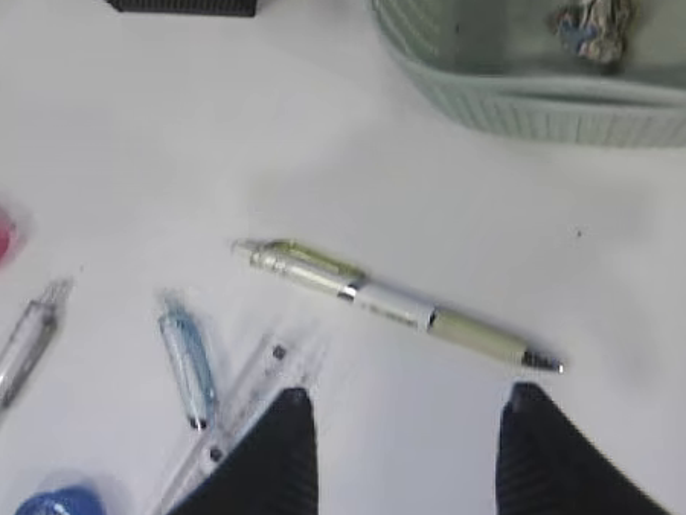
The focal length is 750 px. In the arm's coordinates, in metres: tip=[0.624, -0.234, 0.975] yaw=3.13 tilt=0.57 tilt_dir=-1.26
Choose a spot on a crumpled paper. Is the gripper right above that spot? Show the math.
Crumpled paper: pixel (596, 20)
Spot straight below the gripper: (481, 359)
Gap right in the picture ≈ 0.049 m
Gap up in the picture ≈ 0.138 m
Picture right, in the arm's axes = (cos(yaw), sin(yaw)) = (cos(3.13), sin(3.13)) = (-1.000, 0.012)
Picture up, in the arm's axes = (-sin(yaw), cos(yaw)) = (-0.012, -1.000)
Move = gap right * picture right + gap up * picture up = 0.049 * (-1.000, 0.012) + 0.138 * (-0.012, -1.000) = (-0.051, -0.137) m
Target = tip + move = (0.624, -0.234) + (-0.051, -0.137) = (0.573, -0.371) m
Length of the move = sqrt((-0.051)^2 + (-0.137)^2) = 0.146 m
Lined up (within 0.02 m)? 0.146 >= 0.02, so no
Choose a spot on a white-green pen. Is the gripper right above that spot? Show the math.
White-green pen: pixel (398, 307)
Spot straight below the gripper: (481, 359)
Gap right in the picture ≈ -0.033 m
Gap up in the picture ≈ 0.022 m
Picture right, in the arm's axes = (cos(yaw), sin(yaw)) = (cos(3.13), sin(3.13)) = (-1.000, 0.012)
Picture up, in the arm's axes = (-sin(yaw), cos(yaw)) = (-0.012, -1.000)
Move = gap right * picture right + gap up * picture up = -0.033 * (-1.000, 0.012) + 0.022 * (-0.012, -1.000) = (0.033, -0.022) m
Target = tip + move = (0.624, -0.234) + (0.033, -0.022) = (0.657, -0.256) m
Length of the move = sqrt(0.033^2 + (-0.022)^2) = 0.040 m
Lined up (within 0.02 m)? 0.040 >= 0.02, so no
